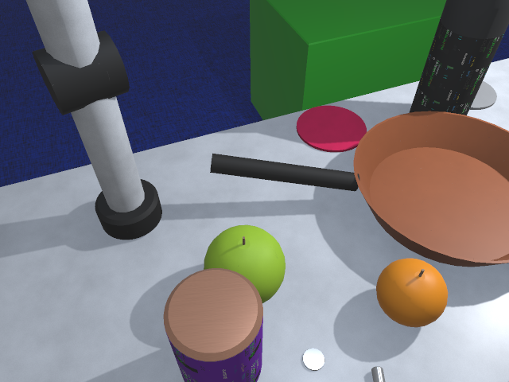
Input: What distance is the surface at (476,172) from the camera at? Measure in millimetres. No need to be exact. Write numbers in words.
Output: five hundred fifty-five millimetres
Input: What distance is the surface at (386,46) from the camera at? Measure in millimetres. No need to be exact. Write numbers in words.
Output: one thousand five hundred nineteen millimetres
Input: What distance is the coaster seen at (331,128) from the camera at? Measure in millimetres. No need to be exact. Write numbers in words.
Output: six hundred fifteen millimetres
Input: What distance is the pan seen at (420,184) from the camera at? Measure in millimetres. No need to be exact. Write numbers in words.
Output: five hundred forty-one millimetres
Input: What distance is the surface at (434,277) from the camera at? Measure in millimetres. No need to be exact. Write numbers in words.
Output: three hundred ninety millimetres
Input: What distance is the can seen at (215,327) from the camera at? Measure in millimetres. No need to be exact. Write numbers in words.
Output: three hundred four millimetres
